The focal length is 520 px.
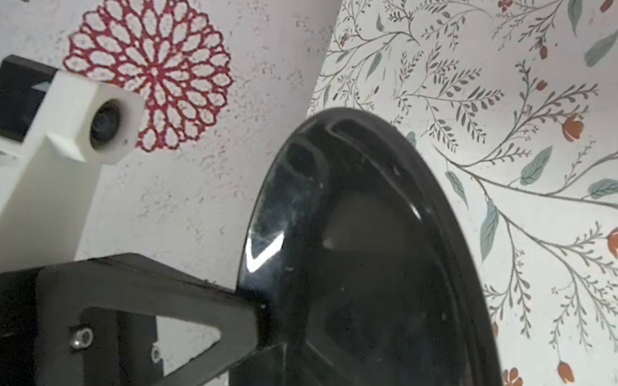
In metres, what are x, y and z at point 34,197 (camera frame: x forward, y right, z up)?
(0.226, -0.097, 0.001)

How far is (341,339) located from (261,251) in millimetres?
54

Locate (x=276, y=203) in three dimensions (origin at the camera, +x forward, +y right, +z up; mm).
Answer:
(194, -9, -2)

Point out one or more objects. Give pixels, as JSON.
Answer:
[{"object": "plate", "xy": [378, 325]}]

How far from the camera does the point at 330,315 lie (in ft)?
0.561

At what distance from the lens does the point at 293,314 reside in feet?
0.627

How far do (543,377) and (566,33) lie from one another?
204 mm

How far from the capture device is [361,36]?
0.570 m

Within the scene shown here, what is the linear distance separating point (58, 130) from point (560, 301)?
25.8cm

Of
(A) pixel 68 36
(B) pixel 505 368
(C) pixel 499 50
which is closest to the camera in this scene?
(B) pixel 505 368

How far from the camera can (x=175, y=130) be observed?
66.5 cm

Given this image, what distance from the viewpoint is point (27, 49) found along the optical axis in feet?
1.944

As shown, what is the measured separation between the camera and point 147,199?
0.672 meters

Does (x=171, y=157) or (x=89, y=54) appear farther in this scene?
(x=171, y=157)

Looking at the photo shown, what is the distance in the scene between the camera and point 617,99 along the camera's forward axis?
0.271m

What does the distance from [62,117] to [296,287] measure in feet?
0.374

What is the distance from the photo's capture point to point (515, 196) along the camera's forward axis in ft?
1.076
